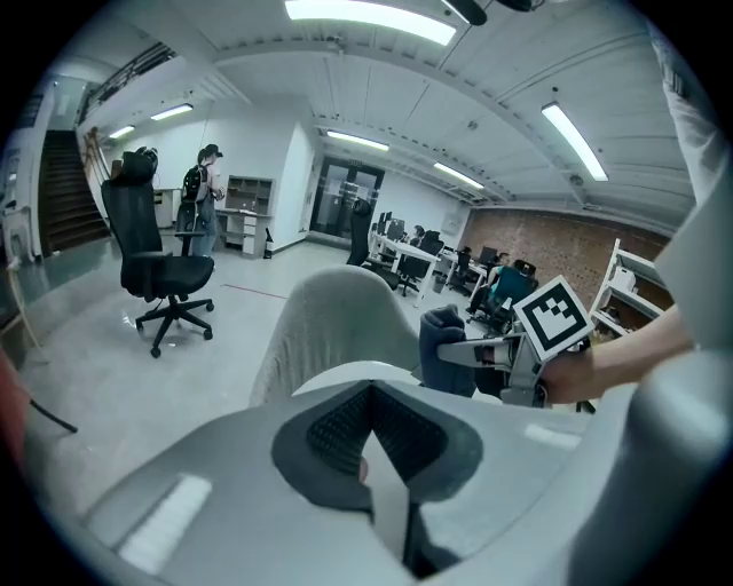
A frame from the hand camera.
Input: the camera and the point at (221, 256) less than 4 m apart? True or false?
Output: True
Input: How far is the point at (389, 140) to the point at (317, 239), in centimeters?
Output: I get 316.8 cm.
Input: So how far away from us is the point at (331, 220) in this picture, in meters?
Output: It's 4.598 m away.
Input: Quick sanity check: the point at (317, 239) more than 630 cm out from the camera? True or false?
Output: False
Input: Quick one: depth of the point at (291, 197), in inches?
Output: 118.1 in, roughly.
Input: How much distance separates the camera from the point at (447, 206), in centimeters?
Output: Its depth is about 446.7 cm.
